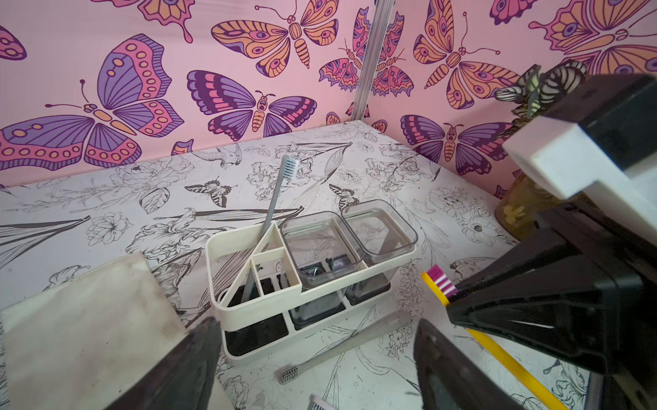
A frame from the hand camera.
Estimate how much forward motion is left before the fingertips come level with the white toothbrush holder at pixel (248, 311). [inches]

2.6

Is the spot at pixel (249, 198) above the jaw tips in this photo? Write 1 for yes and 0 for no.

1

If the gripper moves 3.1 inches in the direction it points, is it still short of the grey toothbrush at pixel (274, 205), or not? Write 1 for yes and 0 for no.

1

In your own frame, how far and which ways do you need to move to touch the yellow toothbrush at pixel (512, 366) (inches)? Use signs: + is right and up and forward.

4.9, -2.6, 0.9

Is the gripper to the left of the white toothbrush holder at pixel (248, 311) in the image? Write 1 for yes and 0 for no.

0

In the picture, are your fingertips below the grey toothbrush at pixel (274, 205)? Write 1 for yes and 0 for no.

1

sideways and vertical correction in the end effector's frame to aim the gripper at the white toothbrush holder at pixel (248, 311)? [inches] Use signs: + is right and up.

-2.2, -2.8

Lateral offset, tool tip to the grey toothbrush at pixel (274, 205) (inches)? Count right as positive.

-1.7

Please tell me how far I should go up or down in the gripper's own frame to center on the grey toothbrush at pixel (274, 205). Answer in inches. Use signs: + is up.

-0.8

